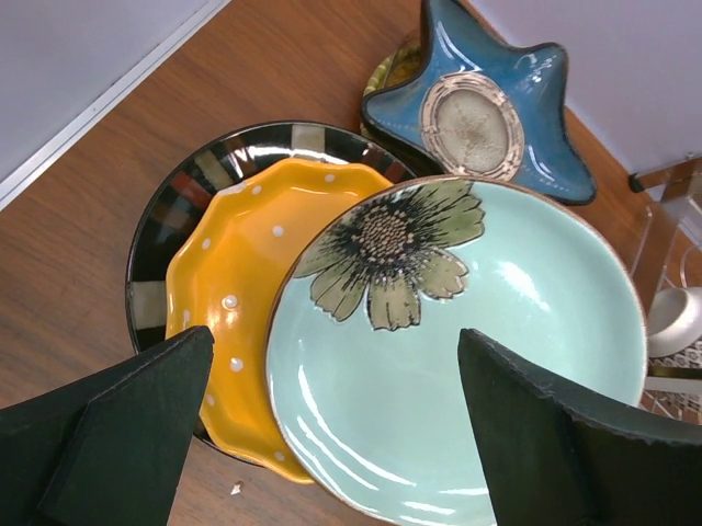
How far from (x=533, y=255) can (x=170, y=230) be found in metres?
0.199

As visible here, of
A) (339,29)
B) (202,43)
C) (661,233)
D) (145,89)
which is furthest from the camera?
(661,233)

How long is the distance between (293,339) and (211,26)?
25.8 cm

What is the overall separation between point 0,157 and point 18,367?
129 mm

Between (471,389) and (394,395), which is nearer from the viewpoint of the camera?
(471,389)

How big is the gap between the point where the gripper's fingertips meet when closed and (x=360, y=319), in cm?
8.2

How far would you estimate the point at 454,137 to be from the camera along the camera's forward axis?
356 millimetres

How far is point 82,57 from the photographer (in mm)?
273

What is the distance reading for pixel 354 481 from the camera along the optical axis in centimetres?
22.8

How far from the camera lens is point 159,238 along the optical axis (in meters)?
0.240

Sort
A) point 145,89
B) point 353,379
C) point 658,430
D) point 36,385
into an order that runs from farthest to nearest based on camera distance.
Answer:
point 145,89
point 36,385
point 353,379
point 658,430

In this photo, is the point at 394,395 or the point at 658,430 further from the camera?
the point at 394,395

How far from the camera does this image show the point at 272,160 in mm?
274

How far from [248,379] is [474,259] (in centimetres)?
14.4

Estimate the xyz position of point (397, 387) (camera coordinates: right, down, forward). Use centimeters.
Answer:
(2.2, 6.7, 23.5)

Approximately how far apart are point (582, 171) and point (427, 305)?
22.8cm

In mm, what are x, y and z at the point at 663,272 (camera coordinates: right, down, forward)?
(278, 5, 385)

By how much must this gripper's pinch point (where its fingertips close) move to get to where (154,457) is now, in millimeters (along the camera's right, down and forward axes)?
(-42, 23, -44)

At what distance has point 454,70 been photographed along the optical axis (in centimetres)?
36.2

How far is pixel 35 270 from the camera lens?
0.261m

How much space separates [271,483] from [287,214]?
0.615 feet

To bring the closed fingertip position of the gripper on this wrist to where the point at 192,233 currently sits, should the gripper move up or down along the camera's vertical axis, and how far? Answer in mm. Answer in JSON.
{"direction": "up", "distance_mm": 43}

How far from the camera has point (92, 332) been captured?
26.8 centimetres

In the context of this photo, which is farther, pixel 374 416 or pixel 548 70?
pixel 548 70

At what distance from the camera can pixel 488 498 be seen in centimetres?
23.3

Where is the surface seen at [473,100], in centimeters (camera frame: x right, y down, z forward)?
(10.0, -14.4, 36.9)

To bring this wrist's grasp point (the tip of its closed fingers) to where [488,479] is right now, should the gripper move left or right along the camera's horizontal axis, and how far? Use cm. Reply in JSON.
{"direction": "right", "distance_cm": 4.4}
